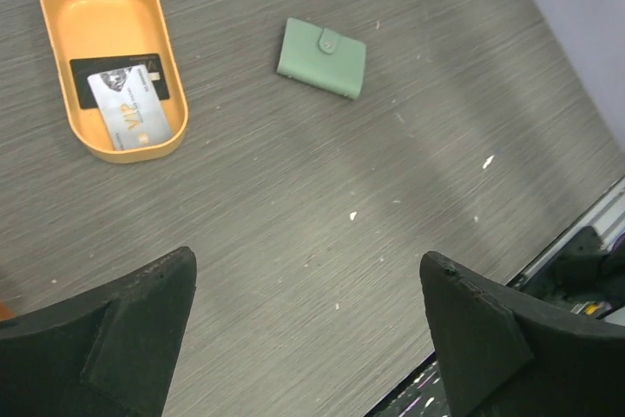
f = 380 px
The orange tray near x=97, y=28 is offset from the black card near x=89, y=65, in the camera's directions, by 0.3 cm to the right, 4.2 cm up and 0.8 cm forward.
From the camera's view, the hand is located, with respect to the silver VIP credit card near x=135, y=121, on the right.
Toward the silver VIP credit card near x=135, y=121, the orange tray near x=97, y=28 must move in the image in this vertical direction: down.
